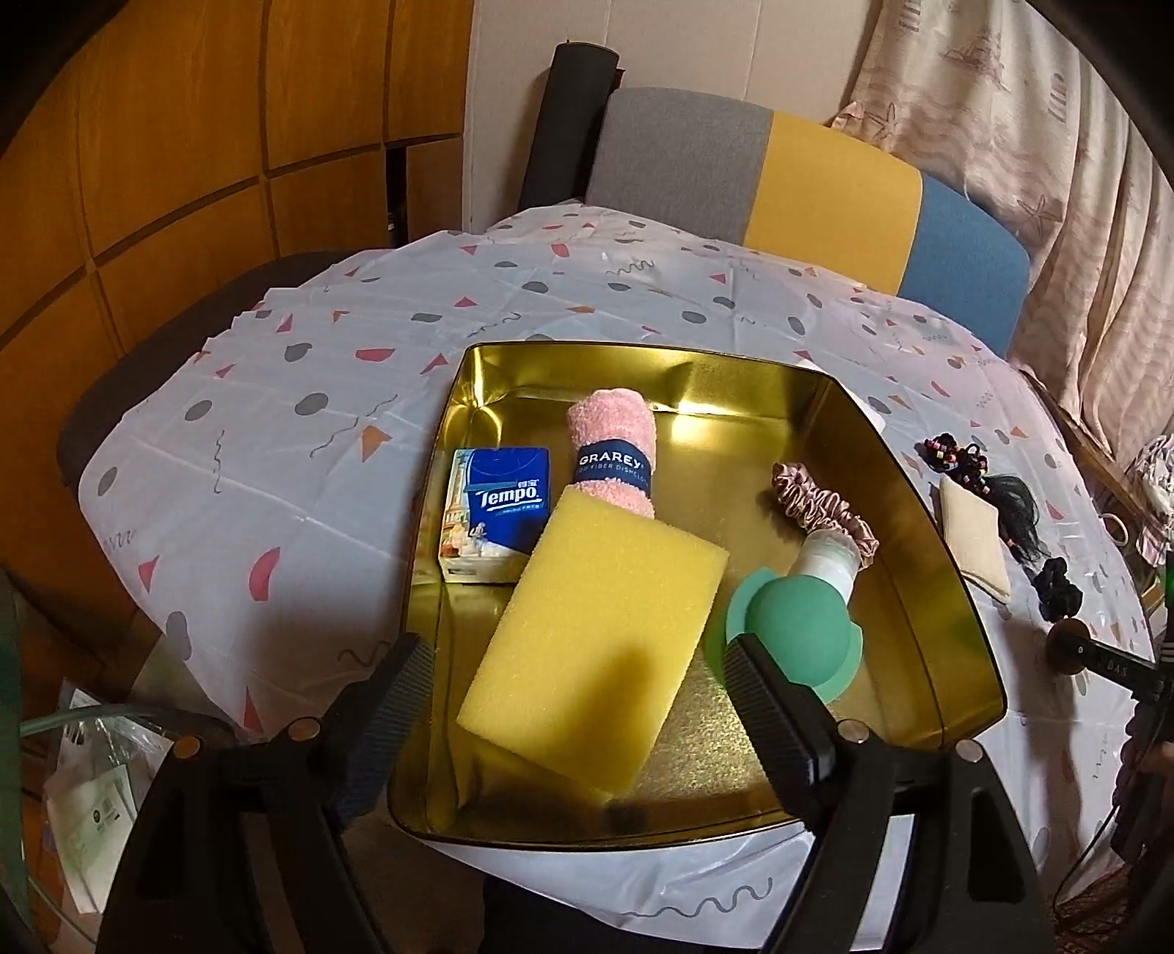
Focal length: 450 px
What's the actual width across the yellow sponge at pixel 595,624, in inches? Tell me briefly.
That'd be about 2.7 in.
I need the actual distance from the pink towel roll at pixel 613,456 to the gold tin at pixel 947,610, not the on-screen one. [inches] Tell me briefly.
Around 8.3 in.
